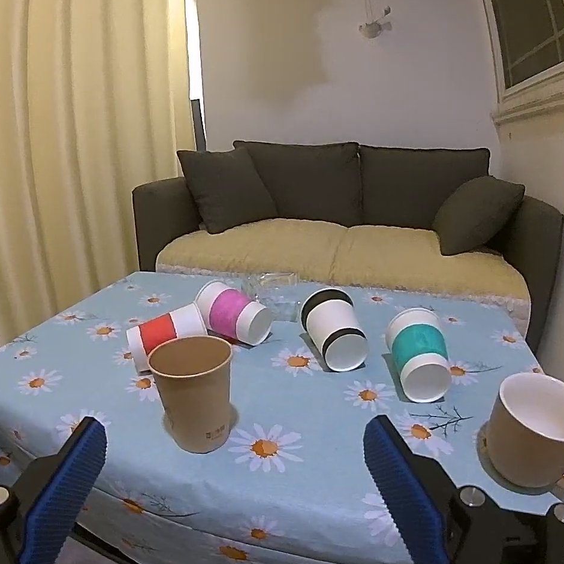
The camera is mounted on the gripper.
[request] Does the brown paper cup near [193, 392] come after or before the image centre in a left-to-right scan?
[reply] Before
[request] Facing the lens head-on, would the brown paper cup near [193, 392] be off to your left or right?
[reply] Right
